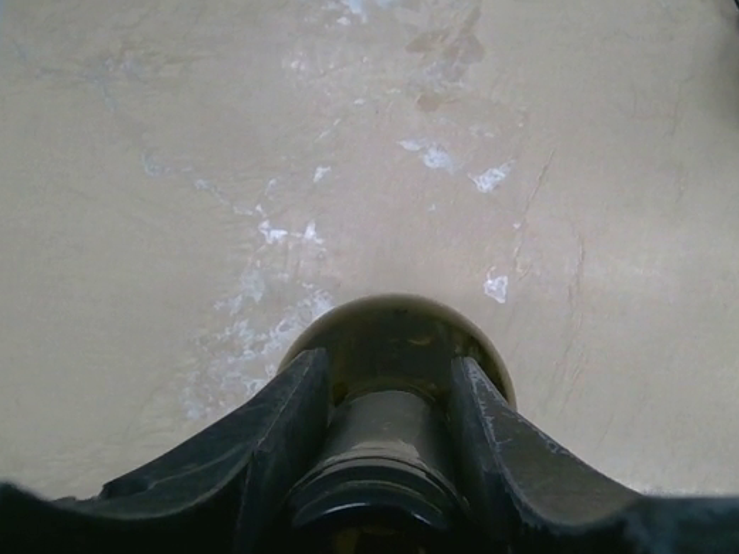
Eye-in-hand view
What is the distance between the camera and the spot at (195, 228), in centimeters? 39.9 cm or so.
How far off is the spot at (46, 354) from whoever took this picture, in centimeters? Roughly 40.7 cm.
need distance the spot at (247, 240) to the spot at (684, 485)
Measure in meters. That's roughly 0.322 m.
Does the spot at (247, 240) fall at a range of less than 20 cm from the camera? No.
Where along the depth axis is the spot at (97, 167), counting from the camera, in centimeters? 40.2 cm.
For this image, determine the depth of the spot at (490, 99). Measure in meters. It's about 0.385 m away.
